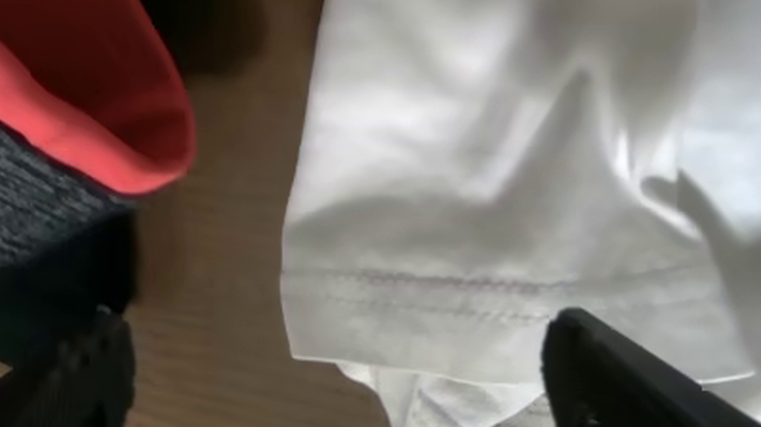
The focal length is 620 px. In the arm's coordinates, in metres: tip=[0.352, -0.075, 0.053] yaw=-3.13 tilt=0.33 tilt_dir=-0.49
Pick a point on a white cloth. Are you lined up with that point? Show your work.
White cloth: pixel (491, 206)
Where the gripper would land: (409, 194)
Error right in the picture ≈ 0.019 m
Error up in the picture ≈ 0.000 m
Picture right, in the arm's axes = (cos(yaw), sin(yaw)) = (cos(-3.13), sin(-3.13)) = (-1.000, -0.012)
Picture up, in the arm's axes = (-sin(yaw), cos(yaw)) = (0.012, -1.000)
Move = error right × picture right + error up × picture up = 0.019 × (-1.000, -0.012) + 0.000 × (0.012, -1.000) = (-0.019, 0.000) m
Goal = tip + move = (0.352, -0.075) + (-0.019, 0.000) = (0.333, -0.075) m
Distance to move = √((-0.019)² + 0.000²) = 0.019 m
Lined up (within 0.02 m)? 0.019 < 0.02, so yes
